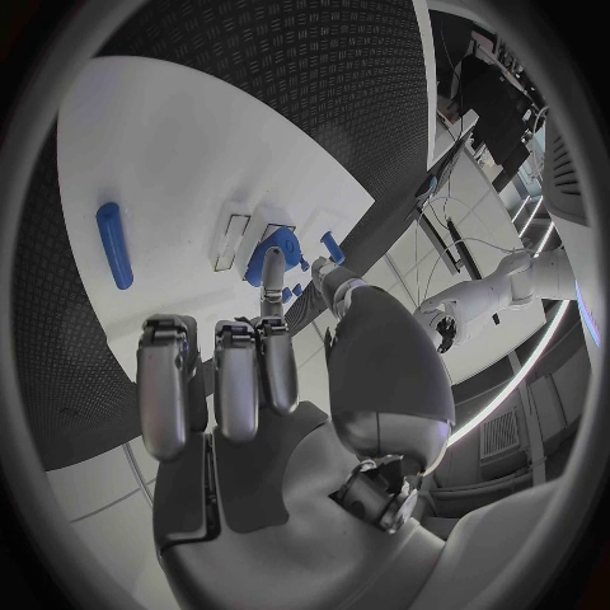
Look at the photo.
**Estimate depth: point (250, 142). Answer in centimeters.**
The z-distance from the camera to point (250, 142) is 9.5 cm.

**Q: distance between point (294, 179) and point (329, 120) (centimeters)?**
The estimated distance from point (329, 120) to point (294, 179) is 5.6 cm.

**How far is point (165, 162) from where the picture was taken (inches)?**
The depth of point (165, 162) is 2.6 in.

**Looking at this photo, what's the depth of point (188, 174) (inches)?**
Point (188, 174) appears at a camera distance of 3.2 in.

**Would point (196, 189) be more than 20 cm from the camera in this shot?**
no

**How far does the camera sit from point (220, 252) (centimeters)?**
Measured from the camera, point (220, 252) is 13.7 cm away.

